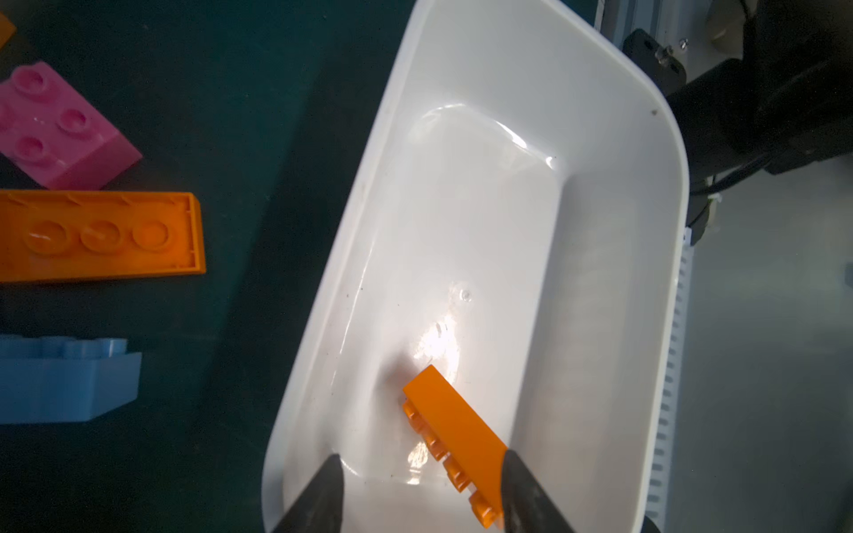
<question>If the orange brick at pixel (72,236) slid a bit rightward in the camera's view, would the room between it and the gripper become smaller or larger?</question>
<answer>smaller</answer>
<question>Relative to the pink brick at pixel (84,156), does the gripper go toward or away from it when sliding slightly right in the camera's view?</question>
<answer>away from</answer>
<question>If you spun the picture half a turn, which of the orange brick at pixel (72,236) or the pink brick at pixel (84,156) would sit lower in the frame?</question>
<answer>the pink brick</answer>
